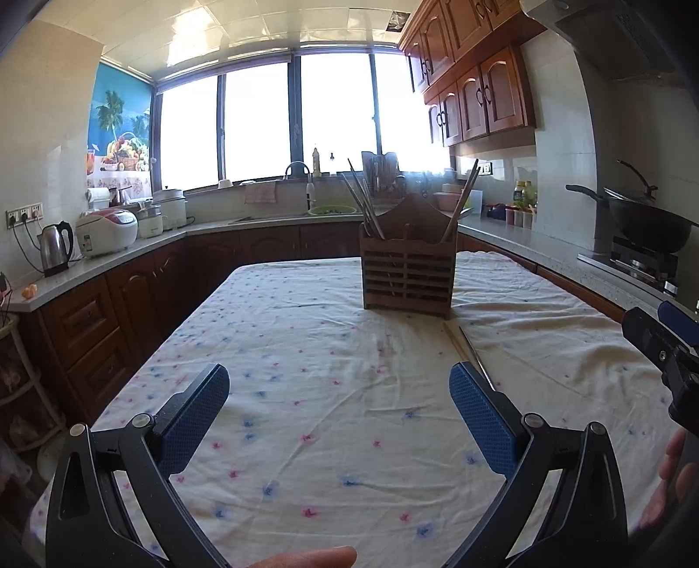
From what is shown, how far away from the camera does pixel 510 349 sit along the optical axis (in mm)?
289

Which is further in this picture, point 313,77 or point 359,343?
point 313,77

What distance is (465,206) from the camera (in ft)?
4.248

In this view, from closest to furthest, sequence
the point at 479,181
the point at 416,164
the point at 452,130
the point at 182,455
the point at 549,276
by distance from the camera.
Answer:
the point at 182,455
the point at 549,276
the point at 452,130
the point at 479,181
the point at 416,164

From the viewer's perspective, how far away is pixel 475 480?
13.9cm

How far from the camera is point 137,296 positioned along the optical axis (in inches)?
38.55

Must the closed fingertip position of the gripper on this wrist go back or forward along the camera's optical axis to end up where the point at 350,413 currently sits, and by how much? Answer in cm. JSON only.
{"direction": "forward", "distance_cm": 9.3}

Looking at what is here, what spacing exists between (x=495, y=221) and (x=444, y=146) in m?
0.757

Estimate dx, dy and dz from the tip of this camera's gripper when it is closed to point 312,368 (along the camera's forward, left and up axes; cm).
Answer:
(16.3, 2.7, -5.6)

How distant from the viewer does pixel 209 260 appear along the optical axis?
149.4cm

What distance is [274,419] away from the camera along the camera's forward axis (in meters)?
0.217

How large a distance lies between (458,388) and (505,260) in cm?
73.2

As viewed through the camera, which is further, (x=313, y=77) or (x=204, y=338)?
(x=313, y=77)

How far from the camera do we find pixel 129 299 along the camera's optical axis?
3.002 feet

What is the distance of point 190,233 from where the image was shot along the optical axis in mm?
1431

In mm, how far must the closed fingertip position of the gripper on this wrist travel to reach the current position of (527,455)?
98

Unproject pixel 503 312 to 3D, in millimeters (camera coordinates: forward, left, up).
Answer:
(387, -278, -42)

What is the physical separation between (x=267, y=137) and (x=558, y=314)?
88.57 inches

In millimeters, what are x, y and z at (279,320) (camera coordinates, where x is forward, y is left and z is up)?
(405, 87, -51)

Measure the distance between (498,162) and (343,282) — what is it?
1.539 metres

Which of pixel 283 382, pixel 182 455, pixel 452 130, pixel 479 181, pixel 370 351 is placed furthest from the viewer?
pixel 479 181

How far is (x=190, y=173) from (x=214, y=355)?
2.281 m

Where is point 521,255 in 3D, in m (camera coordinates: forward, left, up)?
(0.652, -0.541, 0.091)

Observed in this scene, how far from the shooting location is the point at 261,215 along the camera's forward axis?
6.306ft

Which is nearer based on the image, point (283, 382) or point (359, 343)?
point (283, 382)

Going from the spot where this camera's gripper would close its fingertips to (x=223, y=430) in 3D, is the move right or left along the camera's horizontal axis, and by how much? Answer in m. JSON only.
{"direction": "left", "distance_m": 0.101}

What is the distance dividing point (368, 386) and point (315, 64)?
2.478 meters
